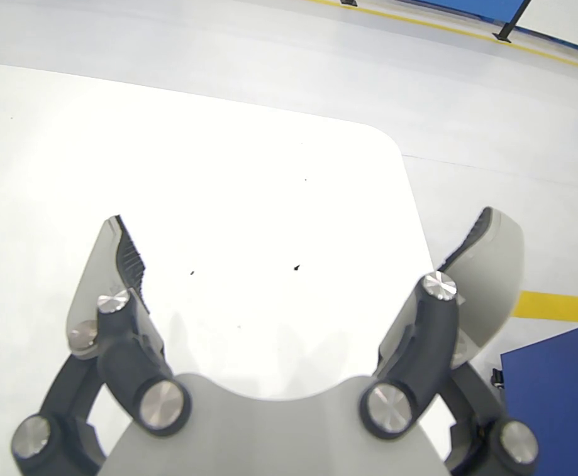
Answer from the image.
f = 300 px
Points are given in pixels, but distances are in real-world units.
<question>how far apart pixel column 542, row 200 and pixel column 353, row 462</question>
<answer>182.1 cm.</answer>
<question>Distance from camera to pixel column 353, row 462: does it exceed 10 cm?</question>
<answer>Nope.</answer>
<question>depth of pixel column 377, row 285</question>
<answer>28.7 cm.</answer>
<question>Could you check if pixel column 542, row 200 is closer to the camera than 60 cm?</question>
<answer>Nope.</answer>
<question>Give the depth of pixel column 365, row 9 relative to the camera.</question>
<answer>226.0 cm.</answer>
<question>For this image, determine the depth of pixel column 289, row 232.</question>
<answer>30.3 cm.</answer>
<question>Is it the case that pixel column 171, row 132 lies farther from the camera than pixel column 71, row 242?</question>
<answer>Yep.</answer>
